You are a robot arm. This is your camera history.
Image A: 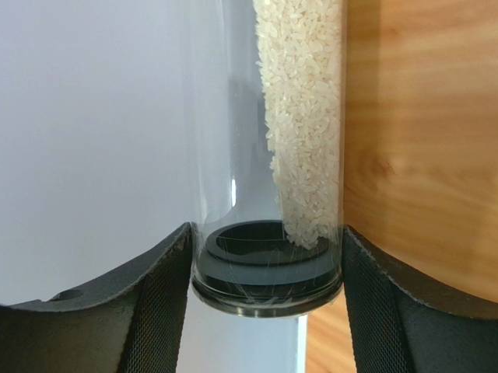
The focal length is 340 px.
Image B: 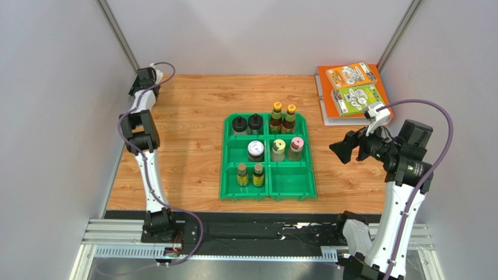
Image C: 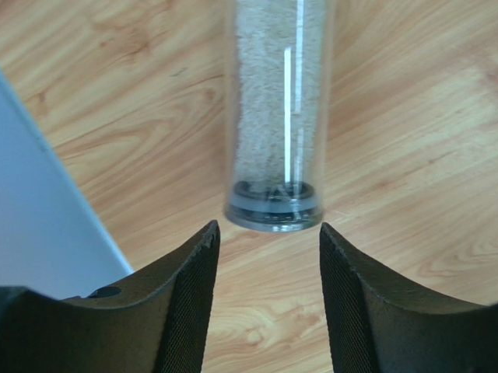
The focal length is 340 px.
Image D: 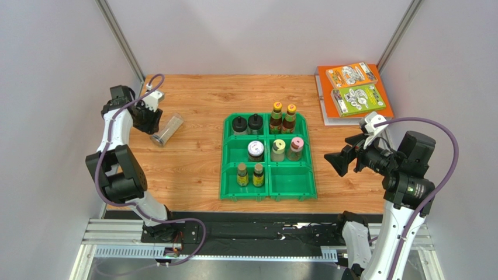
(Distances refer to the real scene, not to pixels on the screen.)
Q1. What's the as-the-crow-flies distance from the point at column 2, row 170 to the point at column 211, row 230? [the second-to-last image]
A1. approximately 26 centimetres

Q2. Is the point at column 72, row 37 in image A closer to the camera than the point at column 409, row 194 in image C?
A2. yes

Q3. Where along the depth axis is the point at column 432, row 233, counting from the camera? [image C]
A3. approximately 25 centimetres

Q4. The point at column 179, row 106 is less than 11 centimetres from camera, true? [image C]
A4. no

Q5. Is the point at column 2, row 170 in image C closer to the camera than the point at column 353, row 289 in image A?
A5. no

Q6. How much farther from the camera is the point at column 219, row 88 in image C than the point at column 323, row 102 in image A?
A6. 13 centimetres

